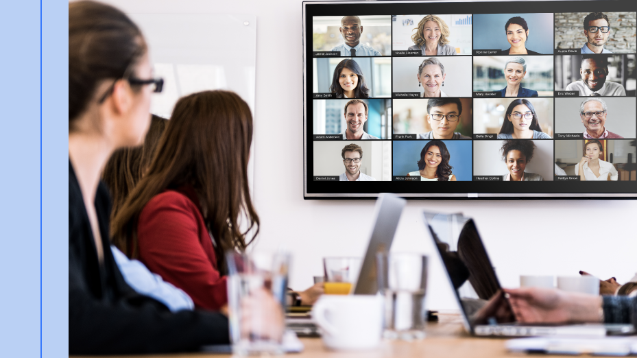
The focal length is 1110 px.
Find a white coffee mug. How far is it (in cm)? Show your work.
Location: (350, 321)
Opposite edges: (310, 315), (382, 326)
Span in pixels = sqrt((382 - 310)**2 + (326 - 315)**2) = 73 px
Physical span ~ 10.3 cm
Depth = focal length * physical span / span in pixels = 1110 * 10.3 / 73 = 156.6 cm
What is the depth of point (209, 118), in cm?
225.3
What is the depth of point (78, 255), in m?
1.606
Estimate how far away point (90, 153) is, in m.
1.631
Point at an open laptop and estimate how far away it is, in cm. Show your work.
Location: (487, 285)
Opposite edges: (424, 220), (629, 332)
Span in pixels = sqrt((629 - 424)**2 + (332 - 220)**2) = 234 px
Physical span ~ 39.0 cm
Depth = focal length * physical span / span in pixels = 1110 * 39.0 / 234 = 185.0 cm
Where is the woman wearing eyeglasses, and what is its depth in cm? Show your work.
Location: (91, 145)
Opposite edges: (86, 1), (144, 351)
Span in pixels = sqrt((144 - 86)**2 + (351 - 1)**2) = 355 px
Physical span ~ 51.9 cm
Depth = focal length * physical span / span in pixels = 1110 * 51.9 / 355 = 162.3 cm
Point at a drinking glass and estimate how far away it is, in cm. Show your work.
Location: (260, 314)
Opposite edges: (254, 354), (260, 252)
Span in pixels = sqrt((260 - 254)**2 + (354 - 252)**2) = 102 px
Physical span ~ 14.0 cm
Depth = focal length * physical span / span in pixels = 1110 * 14.0 / 102 = 152.4 cm
